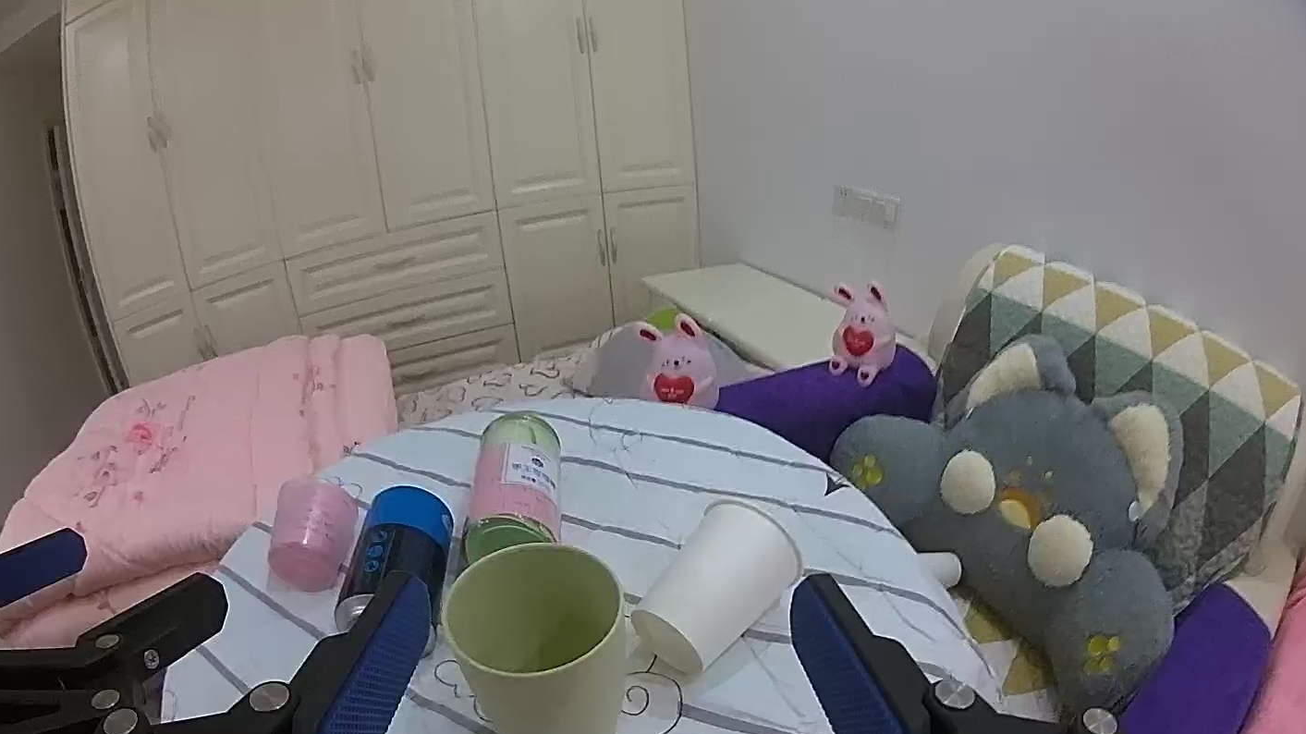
Seen from the camera, does reaching the grey plush toy from its left put the hand between the white paper cup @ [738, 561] and the grey plush toy?
Answer:
yes
Listing the grey plush toy and the white paper cup by position from left to right, someone accidentally reversed the order. Which ended up last, the grey plush toy or the white paper cup?
Answer:
the white paper cup
Is the white switch plate @ [850, 202] neither left of the centre nor in the exact middle of the photo?
Answer:
yes
Say someone nudges the white switch plate @ [850, 202] straight toward the middle of the picture. Would it slide right or left?
Answer:
left
